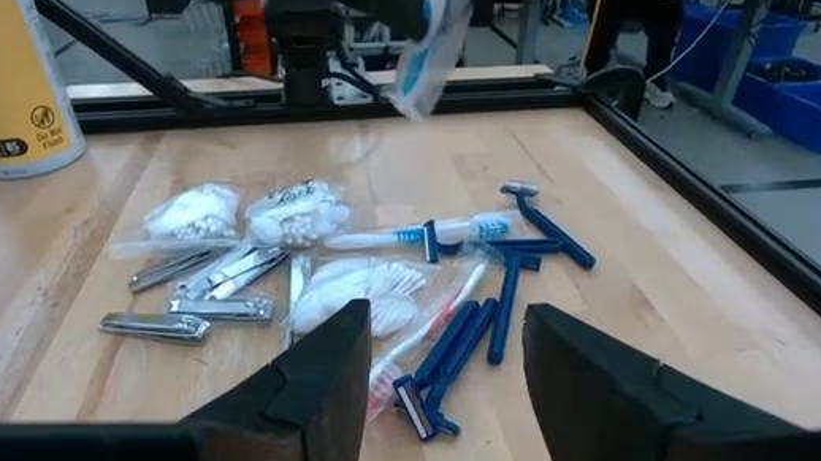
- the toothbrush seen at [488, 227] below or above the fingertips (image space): above
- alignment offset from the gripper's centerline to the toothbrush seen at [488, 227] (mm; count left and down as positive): [-70, 96]
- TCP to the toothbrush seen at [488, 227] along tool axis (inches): 12.5
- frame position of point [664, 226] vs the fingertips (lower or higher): higher
